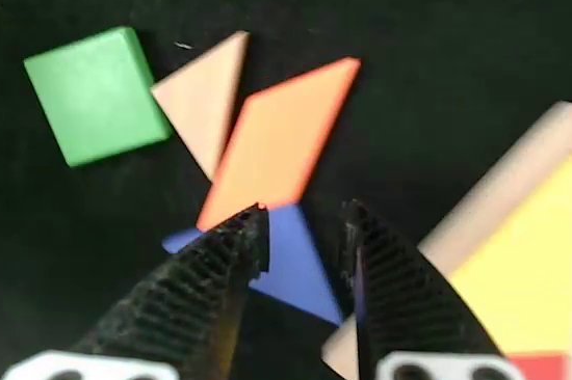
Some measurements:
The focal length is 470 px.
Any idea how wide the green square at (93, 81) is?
1.5 in
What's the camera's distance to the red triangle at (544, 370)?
7.0 in
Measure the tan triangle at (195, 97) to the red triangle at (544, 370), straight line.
6.4 in
